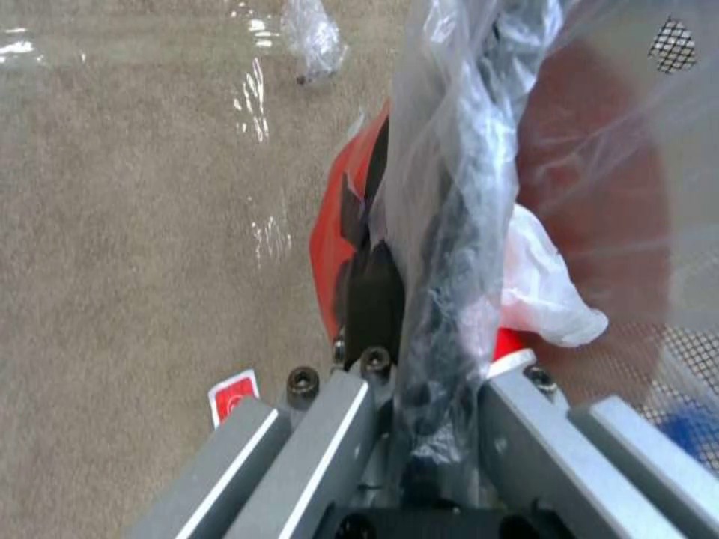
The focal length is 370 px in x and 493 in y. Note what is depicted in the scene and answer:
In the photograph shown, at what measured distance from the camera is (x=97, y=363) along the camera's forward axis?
362 mm

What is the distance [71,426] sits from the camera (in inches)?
13.69

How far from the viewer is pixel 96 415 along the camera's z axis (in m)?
0.35

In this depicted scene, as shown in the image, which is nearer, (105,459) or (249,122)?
(105,459)

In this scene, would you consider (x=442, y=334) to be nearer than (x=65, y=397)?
Yes

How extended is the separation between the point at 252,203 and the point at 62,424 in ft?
0.81

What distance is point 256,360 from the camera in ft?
1.33

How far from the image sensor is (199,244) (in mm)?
405

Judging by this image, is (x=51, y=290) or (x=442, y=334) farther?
(x=51, y=290)

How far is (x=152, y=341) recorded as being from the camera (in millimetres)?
379

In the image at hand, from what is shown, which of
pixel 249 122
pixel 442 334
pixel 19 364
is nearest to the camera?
pixel 442 334

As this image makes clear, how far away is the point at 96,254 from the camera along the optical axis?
0.38 m

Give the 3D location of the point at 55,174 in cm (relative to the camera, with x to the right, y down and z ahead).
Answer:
(-31.3, -7.4, 37.4)

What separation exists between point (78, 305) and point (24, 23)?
23.8cm

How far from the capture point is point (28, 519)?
0.33m

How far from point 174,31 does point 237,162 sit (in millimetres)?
141

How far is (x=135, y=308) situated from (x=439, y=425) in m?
0.38

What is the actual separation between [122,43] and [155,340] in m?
0.26

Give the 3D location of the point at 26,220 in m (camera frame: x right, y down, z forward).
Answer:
(-0.331, -0.037, 0.362)

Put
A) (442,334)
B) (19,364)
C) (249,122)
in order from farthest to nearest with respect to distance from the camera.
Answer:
(249,122)
(19,364)
(442,334)

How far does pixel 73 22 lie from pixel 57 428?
12.83 inches

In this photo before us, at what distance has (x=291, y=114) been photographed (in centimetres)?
45.9

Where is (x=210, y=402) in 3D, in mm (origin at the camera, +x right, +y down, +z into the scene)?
(-157, 105, 386)
